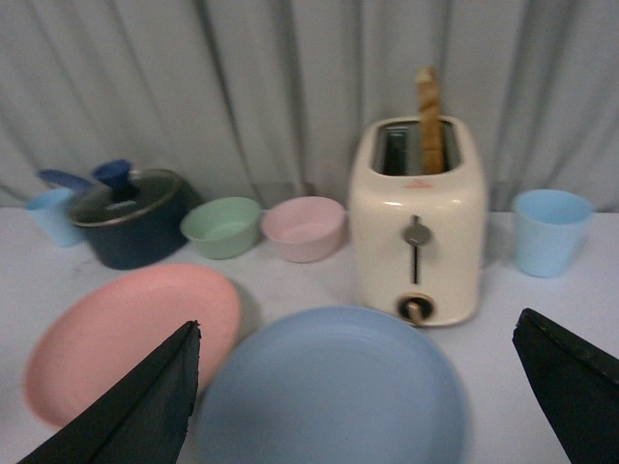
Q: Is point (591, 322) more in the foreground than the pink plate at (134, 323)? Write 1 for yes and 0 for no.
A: 1
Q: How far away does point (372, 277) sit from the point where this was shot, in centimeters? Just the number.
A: 38.8
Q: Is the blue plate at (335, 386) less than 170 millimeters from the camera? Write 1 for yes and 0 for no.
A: 0
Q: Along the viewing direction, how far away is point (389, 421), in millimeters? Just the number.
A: 329
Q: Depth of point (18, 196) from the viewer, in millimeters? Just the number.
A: 775
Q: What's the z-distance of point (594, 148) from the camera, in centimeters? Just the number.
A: 45.8
